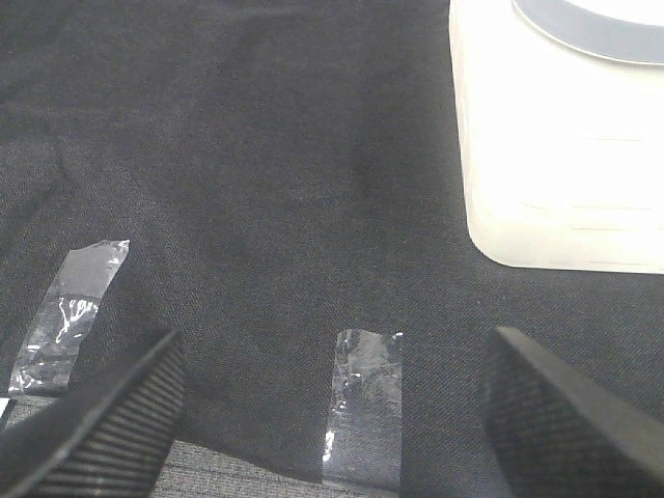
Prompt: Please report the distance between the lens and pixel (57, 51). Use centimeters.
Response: It's roughly 52.1 centimeters from the lens.

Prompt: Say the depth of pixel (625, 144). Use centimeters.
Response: Approximately 26.3 centimeters.

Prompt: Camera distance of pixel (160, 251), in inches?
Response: It's about 15.4 inches away.

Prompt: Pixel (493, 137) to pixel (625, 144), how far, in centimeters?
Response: Best guess: 6.7 centimeters.

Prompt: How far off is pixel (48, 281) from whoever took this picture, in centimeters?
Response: 38.0 centimeters.

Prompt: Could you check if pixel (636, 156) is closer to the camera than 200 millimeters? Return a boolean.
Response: false

